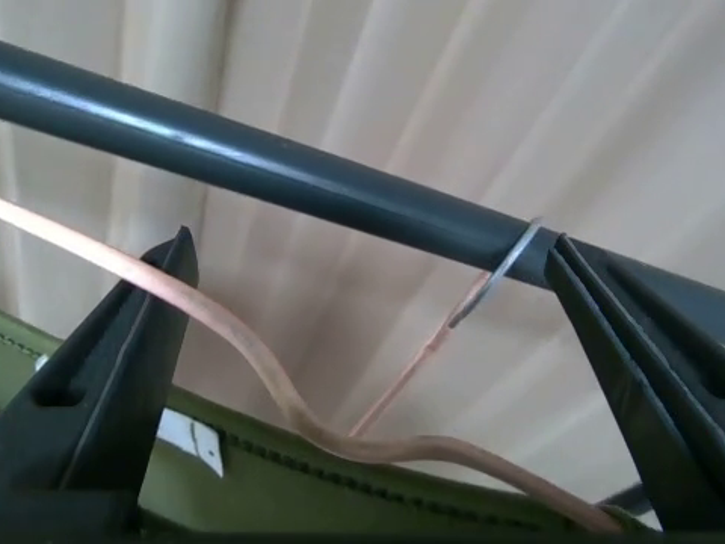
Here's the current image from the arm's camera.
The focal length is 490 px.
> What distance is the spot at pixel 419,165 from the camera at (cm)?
58.7 cm or so.
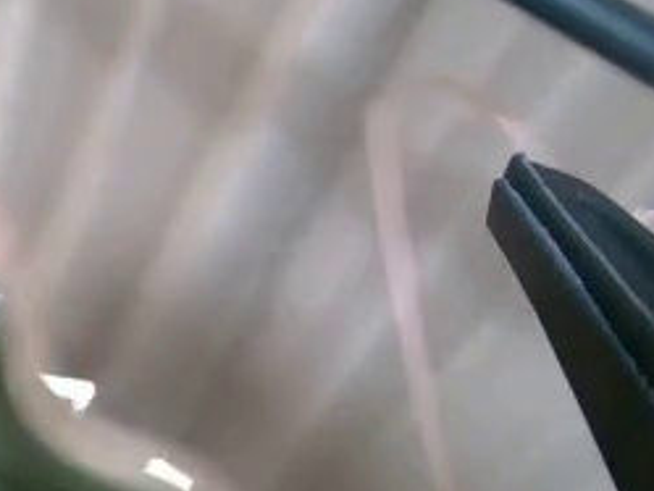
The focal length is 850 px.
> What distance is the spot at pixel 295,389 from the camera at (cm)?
102.7 cm or so.
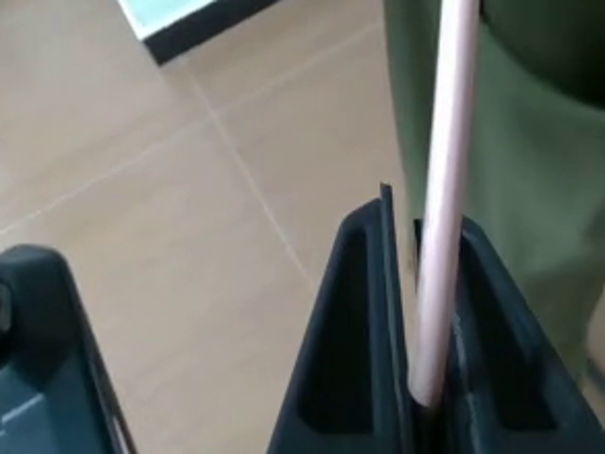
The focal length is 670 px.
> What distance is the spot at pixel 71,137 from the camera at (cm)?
172.0 cm or so.
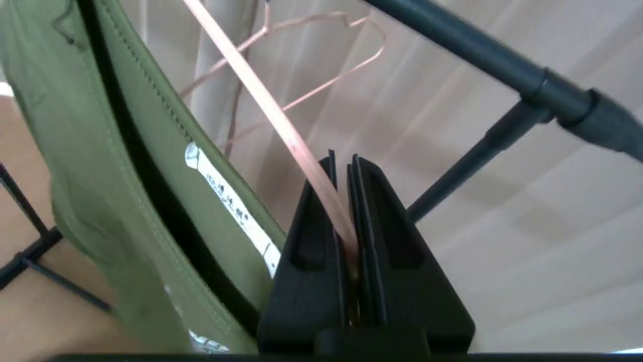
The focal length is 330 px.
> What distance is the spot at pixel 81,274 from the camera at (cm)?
90.3 cm or so.
